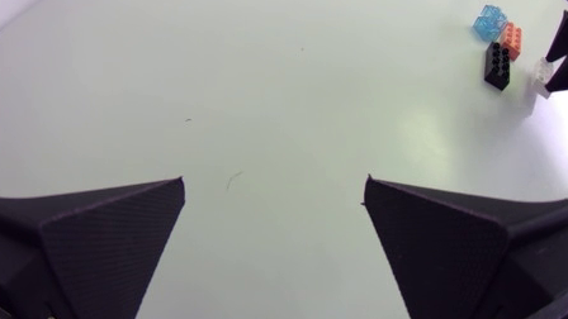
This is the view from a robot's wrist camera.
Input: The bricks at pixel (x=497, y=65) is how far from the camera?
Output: Approximately 27.1 centimetres.
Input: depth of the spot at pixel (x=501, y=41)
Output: 29.8 centimetres.
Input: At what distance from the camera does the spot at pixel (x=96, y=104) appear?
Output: Around 28.3 centimetres.
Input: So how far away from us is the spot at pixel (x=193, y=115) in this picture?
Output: The camera is 27.4 centimetres from the spot at pixel (x=193, y=115).
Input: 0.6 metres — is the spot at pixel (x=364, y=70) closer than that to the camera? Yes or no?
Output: yes
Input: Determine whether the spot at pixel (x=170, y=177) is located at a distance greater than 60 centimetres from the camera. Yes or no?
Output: no
